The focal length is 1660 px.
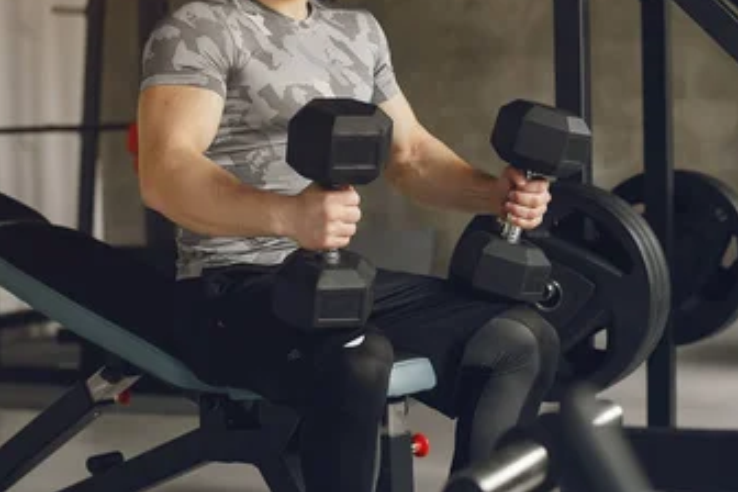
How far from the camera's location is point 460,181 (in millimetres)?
2593

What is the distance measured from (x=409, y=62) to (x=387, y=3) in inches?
10.2

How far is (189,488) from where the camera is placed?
3.66 metres

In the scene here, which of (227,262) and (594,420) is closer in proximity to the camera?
(594,420)

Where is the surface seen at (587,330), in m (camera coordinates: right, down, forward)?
(0.38, 0.15, 2.90)

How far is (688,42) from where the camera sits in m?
6.40

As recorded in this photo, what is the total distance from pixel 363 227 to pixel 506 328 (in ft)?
14.1

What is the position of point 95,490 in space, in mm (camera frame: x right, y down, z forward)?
(-424, 380, 2602)

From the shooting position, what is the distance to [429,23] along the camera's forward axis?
6706mm

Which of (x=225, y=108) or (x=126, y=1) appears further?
(x=126, y=1)

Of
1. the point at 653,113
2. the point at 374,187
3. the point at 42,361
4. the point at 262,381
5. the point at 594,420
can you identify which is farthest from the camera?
the point at 374,187

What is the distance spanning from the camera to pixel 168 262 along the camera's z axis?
178 inches

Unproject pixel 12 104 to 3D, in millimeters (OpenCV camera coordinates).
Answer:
(-1363, -542, 6386)

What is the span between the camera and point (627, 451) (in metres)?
0.73

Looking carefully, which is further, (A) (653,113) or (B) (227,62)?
(A) (653,113)

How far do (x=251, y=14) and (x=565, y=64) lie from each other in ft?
2.49

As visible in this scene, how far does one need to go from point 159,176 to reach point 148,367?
0.33 m

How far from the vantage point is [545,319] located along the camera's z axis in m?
2.76

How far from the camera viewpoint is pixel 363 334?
226 centimetres

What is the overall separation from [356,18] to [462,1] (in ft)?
13.4

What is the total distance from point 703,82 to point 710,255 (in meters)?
2.86

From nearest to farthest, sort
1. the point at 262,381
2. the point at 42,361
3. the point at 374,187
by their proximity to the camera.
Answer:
the point at 262,381 < the point at 42,361 < the point at 374,187

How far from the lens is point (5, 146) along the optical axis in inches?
252
